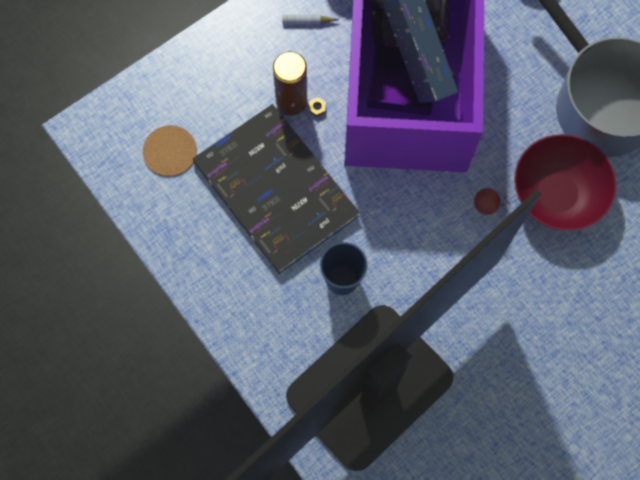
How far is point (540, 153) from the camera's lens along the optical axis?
1.691 meters

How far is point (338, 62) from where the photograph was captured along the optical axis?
176.7cm

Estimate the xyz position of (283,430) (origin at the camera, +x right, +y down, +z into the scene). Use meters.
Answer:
(-0.041, 0.216, 1.193)

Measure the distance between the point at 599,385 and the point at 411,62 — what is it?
1.872 feet

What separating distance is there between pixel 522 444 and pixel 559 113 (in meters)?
0.539

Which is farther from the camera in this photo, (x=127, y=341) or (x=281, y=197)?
(x=127, y=341)

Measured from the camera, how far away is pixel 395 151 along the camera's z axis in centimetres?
164.0

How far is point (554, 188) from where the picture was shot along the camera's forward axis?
169.9cm

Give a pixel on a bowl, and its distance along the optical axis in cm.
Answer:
(566, 181), 170.3 cm

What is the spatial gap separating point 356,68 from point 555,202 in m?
0.396

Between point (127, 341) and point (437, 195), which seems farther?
point (127, 341)

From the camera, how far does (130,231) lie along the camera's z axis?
168.1cm

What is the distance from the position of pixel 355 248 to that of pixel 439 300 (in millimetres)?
266

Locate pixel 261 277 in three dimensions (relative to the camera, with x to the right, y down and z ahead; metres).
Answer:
(-0.092, 0.059, 1.660)

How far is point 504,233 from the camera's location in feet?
4.301

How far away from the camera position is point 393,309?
1637 mm

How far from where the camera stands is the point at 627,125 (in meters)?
1.731

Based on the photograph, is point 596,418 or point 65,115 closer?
point 596,418

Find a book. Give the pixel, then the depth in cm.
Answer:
(276, 188), 167.9 cm
